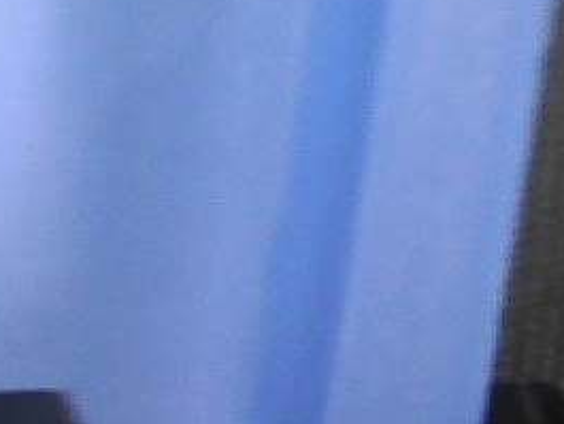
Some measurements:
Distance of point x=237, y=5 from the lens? approximately 133 millimetres
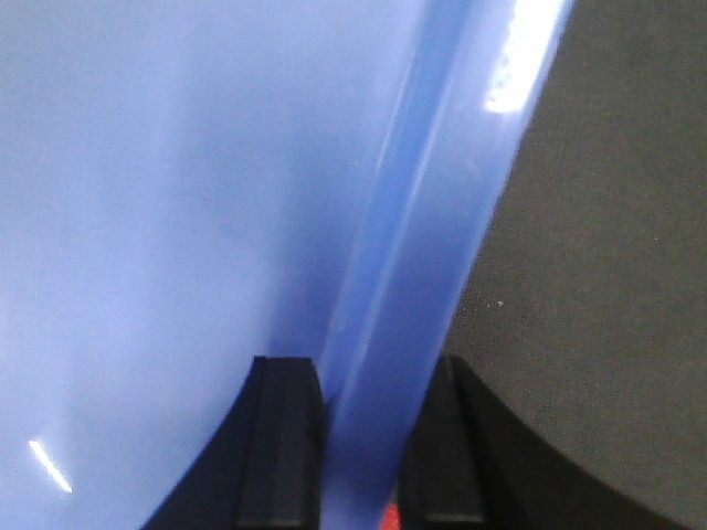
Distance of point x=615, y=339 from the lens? approximately 325 millimetres
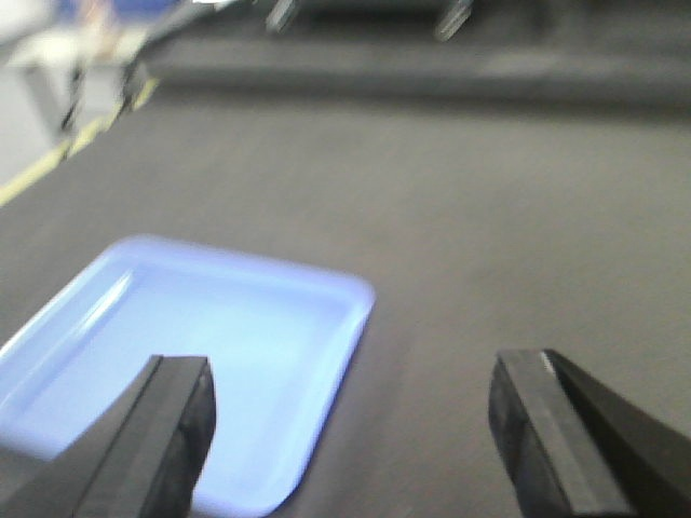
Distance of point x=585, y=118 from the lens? approximately 836 millimetres
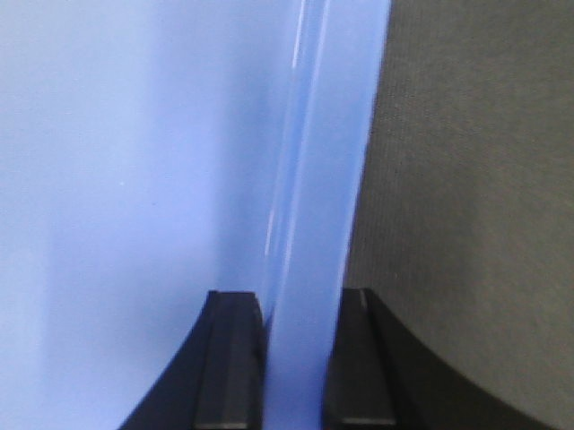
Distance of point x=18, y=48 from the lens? approximately 147 millimetres
